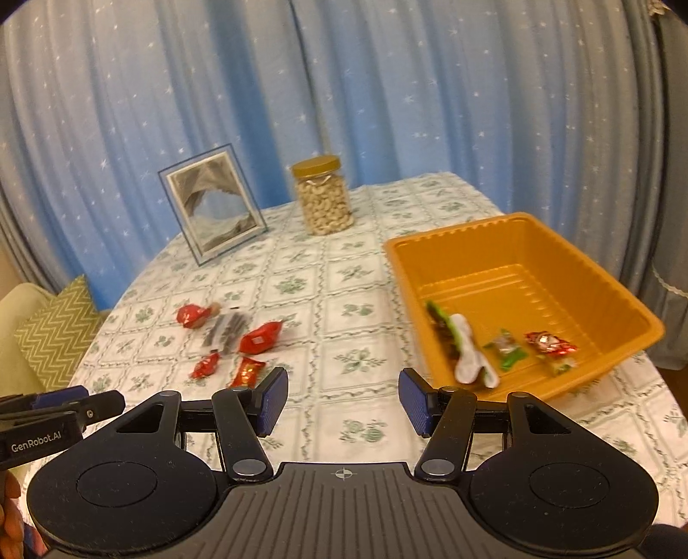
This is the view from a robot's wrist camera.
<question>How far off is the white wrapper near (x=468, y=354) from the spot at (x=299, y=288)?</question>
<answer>around 277 millimetres</answer>
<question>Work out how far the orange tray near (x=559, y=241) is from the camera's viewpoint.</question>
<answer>around 310 millimetres</answer>
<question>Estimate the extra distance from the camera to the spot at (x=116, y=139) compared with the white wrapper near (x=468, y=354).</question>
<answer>around 473 millimetres</answer>
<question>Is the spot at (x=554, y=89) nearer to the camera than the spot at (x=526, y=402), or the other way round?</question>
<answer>the spot at (x=526, y=402)</answer>
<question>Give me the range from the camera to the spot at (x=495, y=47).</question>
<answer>around 634 millimetres</answer>
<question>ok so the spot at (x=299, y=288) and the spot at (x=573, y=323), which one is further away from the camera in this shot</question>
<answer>the spot at (x=299, y=288)</answer>
